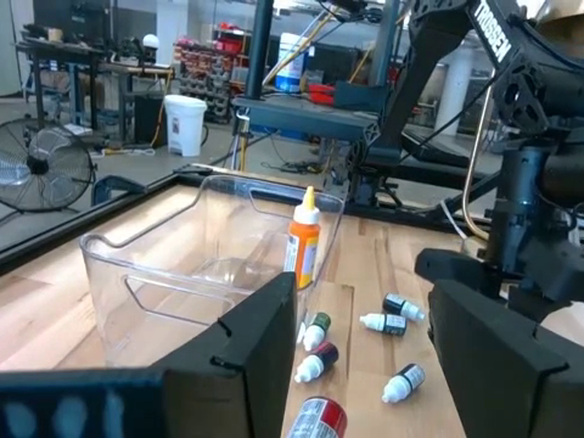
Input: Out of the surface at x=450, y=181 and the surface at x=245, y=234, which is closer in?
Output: the surface at x=245, y=234
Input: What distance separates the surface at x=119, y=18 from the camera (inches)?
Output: ~85.7 in
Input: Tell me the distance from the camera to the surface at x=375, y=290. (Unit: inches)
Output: ~15.1 in
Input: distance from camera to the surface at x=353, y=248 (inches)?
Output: ~17.9 in
